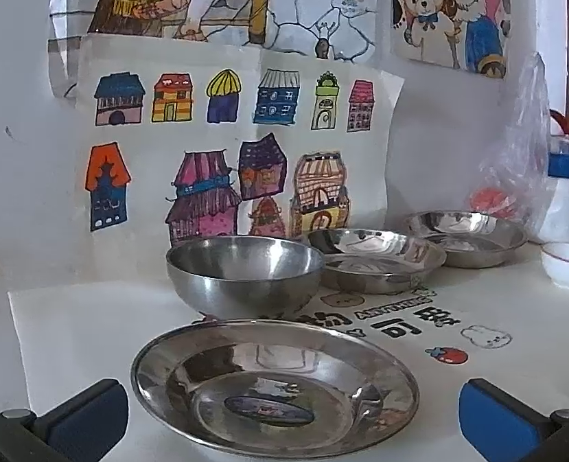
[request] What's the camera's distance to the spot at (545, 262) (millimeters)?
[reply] Depth: 515 mm.
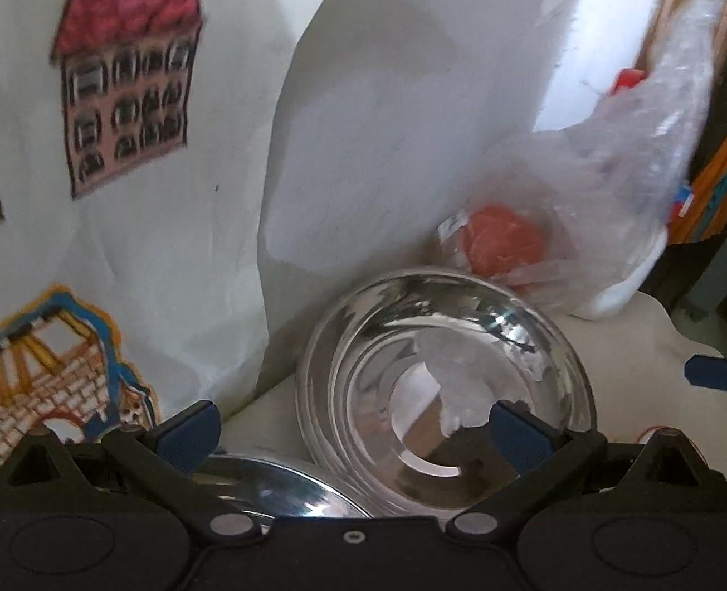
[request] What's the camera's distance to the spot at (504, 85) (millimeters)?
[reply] Depth: 229 mm.
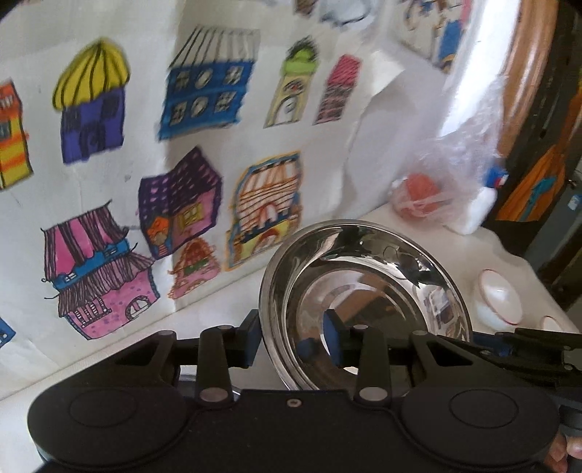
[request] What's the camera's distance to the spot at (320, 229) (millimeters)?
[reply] Depth: 200 mm.
